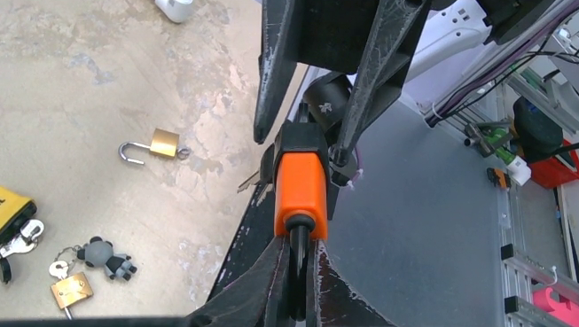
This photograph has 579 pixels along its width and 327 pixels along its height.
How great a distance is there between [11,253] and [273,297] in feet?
1.33

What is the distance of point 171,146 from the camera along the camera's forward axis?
0.51m

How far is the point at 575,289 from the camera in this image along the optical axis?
0.76 metres

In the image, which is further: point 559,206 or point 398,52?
point 559,206

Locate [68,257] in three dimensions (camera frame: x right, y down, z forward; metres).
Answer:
(-0.228, 0.098, 0.408)

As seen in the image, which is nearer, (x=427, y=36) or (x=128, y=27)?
(x=427, y=36)

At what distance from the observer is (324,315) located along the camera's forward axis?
74mm

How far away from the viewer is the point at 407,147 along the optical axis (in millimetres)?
758

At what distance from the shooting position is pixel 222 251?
485 mm

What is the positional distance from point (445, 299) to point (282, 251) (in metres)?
0.58

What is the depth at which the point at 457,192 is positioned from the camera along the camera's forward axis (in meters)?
0.76

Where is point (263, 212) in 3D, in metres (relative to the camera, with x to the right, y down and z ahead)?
(-0.035, 0.069, 0.536)

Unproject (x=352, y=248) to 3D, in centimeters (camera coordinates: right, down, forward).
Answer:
(9.7, 13.0, 57.0)

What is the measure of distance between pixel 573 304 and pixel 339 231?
0.61m

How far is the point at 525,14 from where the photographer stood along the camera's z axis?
0.45 meters

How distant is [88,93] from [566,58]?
0.79m

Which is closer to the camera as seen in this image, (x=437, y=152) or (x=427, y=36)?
(x=427, y=36)

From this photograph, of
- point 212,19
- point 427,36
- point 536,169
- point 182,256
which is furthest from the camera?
point 536,169

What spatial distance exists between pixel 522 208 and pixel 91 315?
0.88 meters

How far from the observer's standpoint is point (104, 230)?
0.44 m

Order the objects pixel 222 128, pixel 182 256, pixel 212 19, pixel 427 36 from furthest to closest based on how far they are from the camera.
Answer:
1. pixel 212 19
2. pixel 222 128
3. pixel 427 36
4. pixel 182 256

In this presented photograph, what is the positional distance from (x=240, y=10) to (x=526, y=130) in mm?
1377

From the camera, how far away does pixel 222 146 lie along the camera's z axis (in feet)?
1.85
